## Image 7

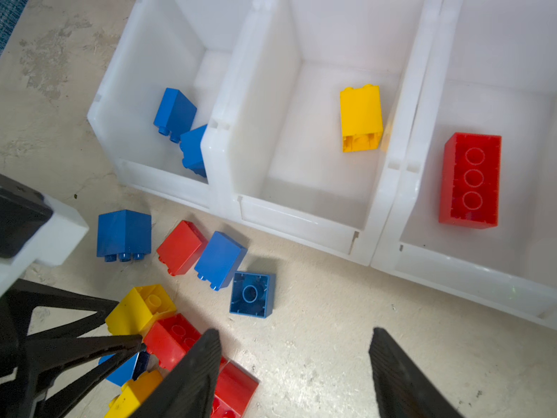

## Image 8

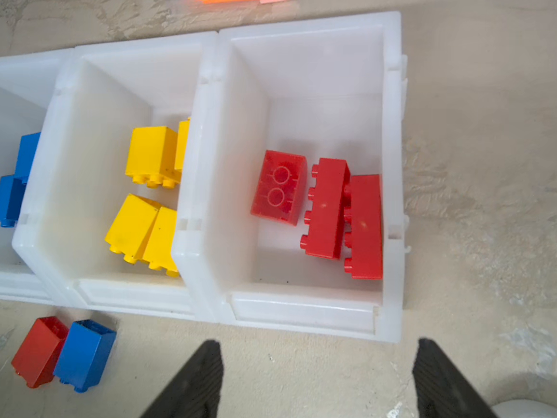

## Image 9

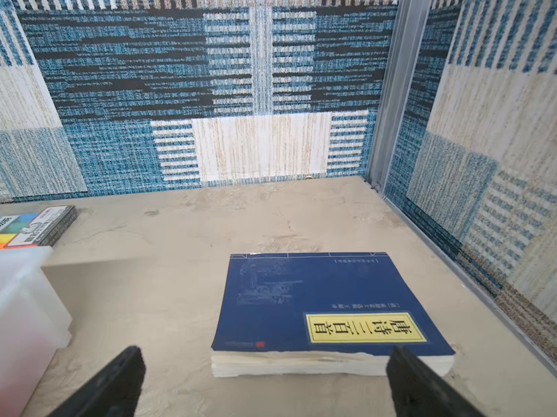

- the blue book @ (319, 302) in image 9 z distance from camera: 241 millimetres.
